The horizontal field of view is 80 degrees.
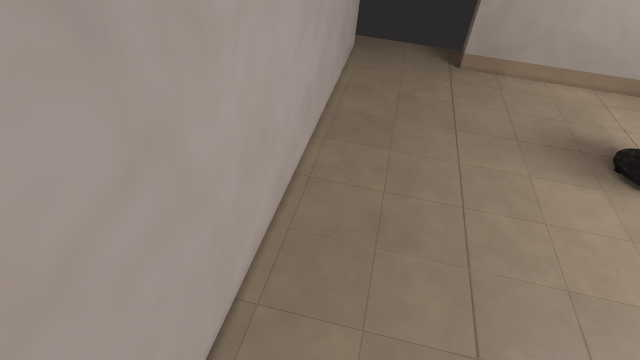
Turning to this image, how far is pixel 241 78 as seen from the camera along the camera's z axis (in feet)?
3.975

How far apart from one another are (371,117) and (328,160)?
2.237 ft

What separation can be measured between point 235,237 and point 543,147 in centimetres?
237.5

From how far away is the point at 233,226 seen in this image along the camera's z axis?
142.1cm

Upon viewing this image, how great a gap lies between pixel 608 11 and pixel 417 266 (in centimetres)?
307.1

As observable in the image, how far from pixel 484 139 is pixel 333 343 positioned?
1964 mm

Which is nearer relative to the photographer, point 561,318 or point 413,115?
point 561,318

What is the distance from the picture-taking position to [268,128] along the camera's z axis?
1612 millimetres

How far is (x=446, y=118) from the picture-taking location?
3.003 meters

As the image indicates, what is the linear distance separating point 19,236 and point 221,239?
804 millimetres

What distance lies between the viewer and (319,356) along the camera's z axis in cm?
145.5

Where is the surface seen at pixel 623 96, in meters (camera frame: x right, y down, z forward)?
(2.842, -0.782, 3.605)

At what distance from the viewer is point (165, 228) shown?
3.047 feet

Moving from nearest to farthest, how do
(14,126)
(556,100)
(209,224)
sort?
(14,126)
(209,224)
(556,100)

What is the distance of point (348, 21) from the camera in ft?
10.980

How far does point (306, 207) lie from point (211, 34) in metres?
1.256

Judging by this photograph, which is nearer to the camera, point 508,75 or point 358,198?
point 358,198

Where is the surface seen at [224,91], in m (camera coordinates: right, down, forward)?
(-0.274, -0.254, 1.105)

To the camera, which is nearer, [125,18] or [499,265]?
[125,18]

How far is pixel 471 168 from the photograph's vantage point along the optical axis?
2498 millimetres

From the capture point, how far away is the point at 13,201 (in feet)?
1.686

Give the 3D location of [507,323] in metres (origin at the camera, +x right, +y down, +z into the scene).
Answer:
(0.792, 0.606, 1.627)

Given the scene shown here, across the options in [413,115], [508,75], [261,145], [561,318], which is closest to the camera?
[261,145]
